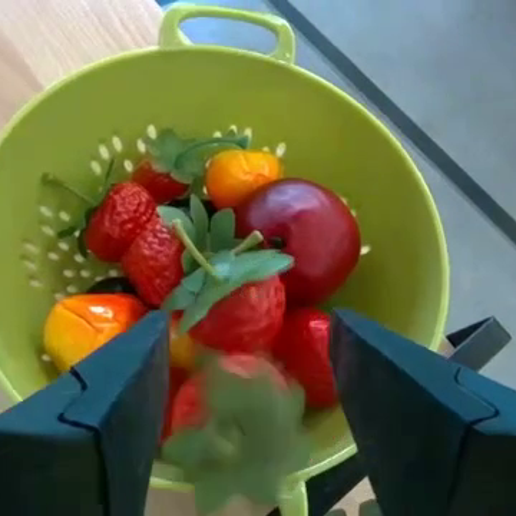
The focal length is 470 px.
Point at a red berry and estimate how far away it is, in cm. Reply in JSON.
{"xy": [121, 217], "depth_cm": 17.0}
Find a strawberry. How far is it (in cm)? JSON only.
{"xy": [301, 341], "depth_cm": 14.1}
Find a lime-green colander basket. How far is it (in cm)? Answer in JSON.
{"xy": [204, 91], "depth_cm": 18.6}
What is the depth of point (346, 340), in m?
0.10
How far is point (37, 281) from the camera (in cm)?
16.5
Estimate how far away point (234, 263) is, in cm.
13.9
